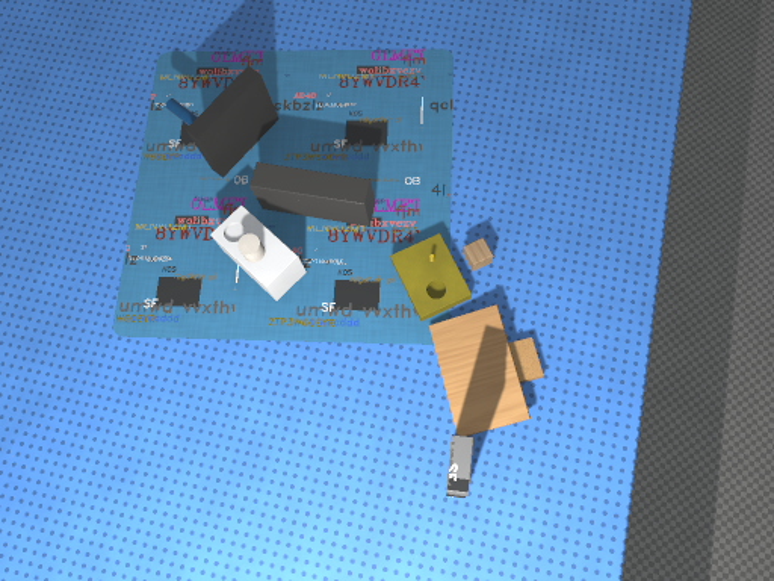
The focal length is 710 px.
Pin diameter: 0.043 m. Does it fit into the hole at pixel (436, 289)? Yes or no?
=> no
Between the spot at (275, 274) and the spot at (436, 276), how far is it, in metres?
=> 0.179 m
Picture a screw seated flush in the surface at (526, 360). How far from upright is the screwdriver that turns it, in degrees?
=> 0°
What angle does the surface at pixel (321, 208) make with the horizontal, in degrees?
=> 90°
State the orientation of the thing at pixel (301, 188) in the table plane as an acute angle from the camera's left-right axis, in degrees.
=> 12°
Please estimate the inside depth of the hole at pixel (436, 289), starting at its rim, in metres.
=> 0.013 m
